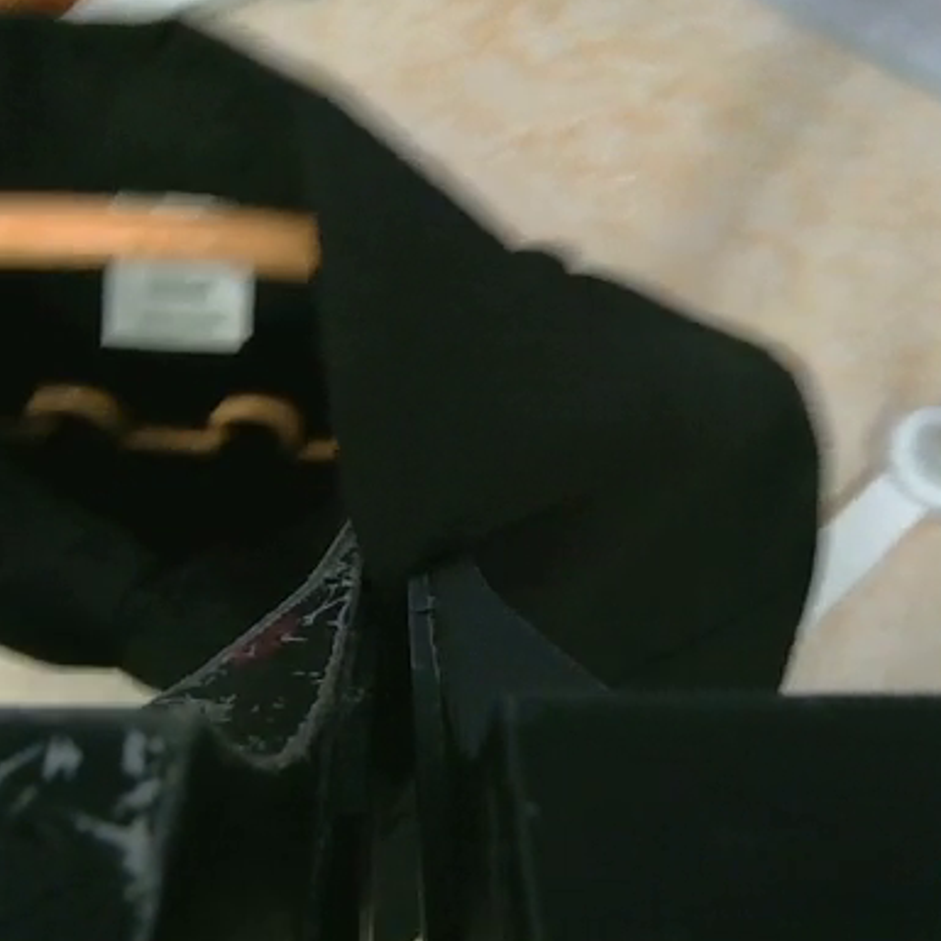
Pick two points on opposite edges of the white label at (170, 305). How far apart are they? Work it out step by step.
Physical size ≈ 2.8 cm
Endpoints: (102, 303), (251, 309)
Apparent size = √((251 - 102)² + (309 - 303)²) = 149 px
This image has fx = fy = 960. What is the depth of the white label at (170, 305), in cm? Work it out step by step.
Distance from the camera = focal length · physical size / apparent size = 960 · 2.8 / 149 = 18.0 cm
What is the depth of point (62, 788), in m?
0.03
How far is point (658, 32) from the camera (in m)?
0.63
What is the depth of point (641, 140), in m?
0.61
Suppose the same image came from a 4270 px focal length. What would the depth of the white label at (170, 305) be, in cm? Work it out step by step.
Distance from the camera = focal length · physical size / apparent size = 4270 · 2.8 / 149 = 80.2 cm
